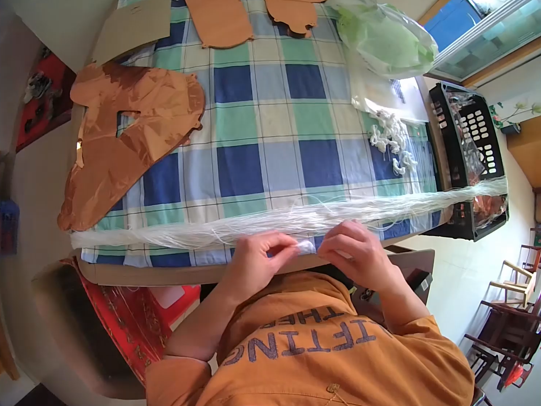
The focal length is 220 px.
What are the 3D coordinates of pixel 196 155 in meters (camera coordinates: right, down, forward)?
(-0.130, -0.083, 0.373)

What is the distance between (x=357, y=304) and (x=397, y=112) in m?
0.67

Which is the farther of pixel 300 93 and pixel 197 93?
pixel 300 93

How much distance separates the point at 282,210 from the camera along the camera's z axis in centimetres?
38.3

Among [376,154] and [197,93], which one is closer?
[197,93]

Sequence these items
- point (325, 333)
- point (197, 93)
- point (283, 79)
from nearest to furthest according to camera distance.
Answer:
point (325, 333) < point (197, 93) < point (283, 79)

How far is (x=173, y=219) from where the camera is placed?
0.36 meters

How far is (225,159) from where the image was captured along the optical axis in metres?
0.38

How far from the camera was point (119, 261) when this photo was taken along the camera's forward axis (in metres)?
0.34

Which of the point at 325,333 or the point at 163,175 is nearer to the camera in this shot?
the point at 325,333

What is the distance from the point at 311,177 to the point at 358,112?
7.34 inches

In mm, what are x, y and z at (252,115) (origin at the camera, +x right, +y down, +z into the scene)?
(-33, -160, 389)

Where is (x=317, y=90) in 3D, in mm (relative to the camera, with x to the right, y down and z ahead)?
(96, -231, 410)

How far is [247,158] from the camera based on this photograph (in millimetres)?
387

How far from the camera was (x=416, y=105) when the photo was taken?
43.2 centimetres

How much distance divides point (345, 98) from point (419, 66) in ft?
0.74

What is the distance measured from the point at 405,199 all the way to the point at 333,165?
0.579 feet

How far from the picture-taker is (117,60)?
360 mm

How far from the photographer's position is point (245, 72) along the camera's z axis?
392 millimetres

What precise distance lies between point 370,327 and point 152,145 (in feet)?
1.51

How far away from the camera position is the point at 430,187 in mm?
435

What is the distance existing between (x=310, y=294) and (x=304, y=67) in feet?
1.51

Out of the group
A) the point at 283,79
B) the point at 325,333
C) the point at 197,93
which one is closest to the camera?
the point at 325,333
